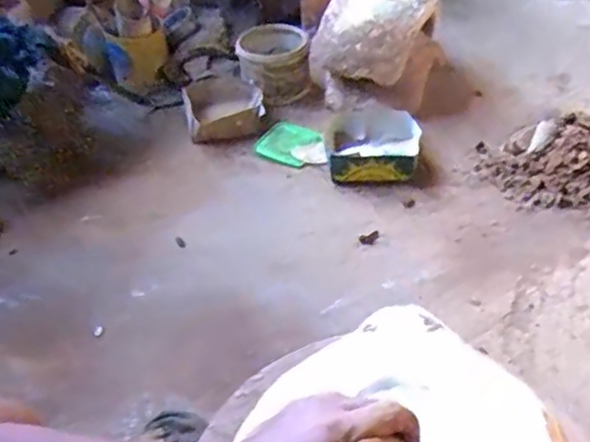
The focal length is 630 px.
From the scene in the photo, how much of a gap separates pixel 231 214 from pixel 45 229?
0.39 meters

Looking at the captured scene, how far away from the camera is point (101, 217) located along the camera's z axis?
1404mm

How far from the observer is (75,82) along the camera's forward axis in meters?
1.54

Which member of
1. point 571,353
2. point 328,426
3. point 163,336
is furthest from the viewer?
point 163,336

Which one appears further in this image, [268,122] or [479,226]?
[268,122]

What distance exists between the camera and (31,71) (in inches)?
56.19

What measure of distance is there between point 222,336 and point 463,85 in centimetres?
87.8

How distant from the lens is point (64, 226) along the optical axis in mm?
1365

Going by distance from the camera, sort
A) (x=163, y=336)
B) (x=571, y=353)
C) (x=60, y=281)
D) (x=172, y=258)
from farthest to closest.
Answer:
1. (x=172, y=258)
2. (x=60, y=281)
3. (x=163, y=336)
4. (x=571, y=353)

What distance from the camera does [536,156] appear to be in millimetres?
1318

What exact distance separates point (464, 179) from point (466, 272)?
27.5cm

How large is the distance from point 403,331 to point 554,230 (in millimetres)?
784

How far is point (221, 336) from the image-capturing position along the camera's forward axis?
1.20 metres

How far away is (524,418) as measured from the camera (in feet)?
1.67

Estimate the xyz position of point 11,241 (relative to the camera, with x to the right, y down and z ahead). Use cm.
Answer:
(-57.0, 4.1, 130.9)

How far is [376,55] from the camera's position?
1434 mm

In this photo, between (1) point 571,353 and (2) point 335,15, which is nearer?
(1) point 571,353

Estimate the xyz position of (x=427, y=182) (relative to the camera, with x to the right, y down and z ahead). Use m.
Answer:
(0.289, -0.085, 1.367)

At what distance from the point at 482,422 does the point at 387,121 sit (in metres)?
0.97

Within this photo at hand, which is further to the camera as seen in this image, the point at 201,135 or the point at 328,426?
the point at 201,135

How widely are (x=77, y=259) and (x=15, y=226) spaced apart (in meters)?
0.14

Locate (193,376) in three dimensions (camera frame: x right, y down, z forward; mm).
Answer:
(-183, 283, 1166)

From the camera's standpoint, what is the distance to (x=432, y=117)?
1.51 m
